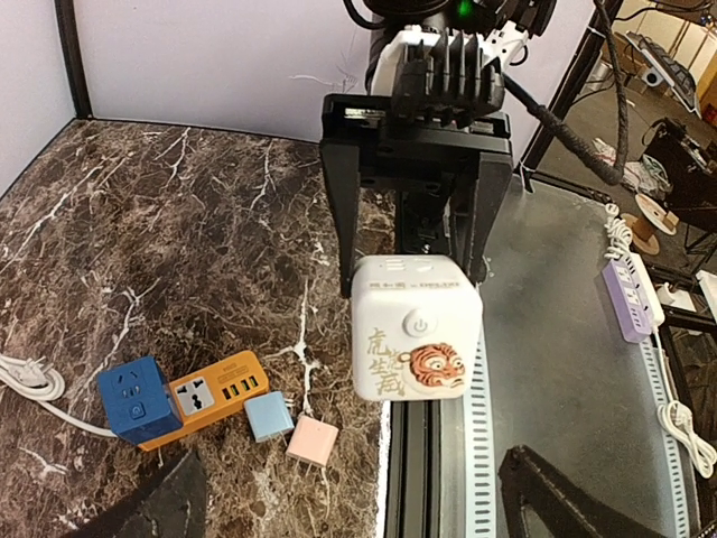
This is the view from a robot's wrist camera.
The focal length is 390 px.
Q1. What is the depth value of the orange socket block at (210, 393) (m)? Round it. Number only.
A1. 0.36

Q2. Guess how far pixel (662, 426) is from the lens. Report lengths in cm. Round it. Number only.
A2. 43

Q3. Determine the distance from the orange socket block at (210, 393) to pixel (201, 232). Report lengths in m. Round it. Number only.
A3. 0.25

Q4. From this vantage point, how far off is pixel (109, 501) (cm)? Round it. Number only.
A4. 29

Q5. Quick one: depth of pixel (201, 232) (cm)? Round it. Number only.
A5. 52

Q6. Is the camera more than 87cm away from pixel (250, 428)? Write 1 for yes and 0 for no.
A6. 0

